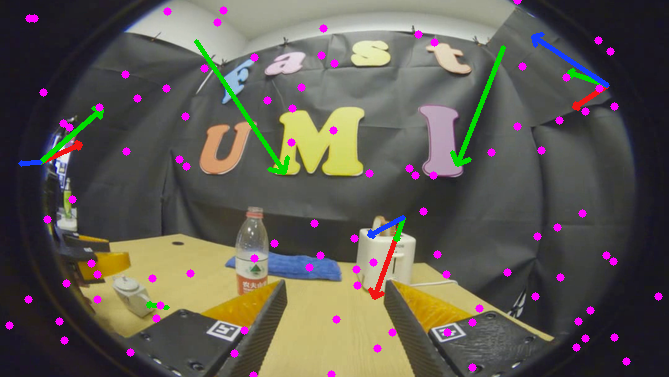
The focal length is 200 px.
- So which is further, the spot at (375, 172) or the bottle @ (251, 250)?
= spot at (375, 172)
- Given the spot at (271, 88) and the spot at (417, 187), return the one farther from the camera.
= spot at (271, 88)
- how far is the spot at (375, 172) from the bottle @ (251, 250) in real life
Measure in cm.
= 52.1
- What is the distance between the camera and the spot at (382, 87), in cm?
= 76.0
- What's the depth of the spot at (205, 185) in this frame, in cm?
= 82.2
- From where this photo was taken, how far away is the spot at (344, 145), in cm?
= 74.6
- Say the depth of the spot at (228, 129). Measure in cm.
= 84.4
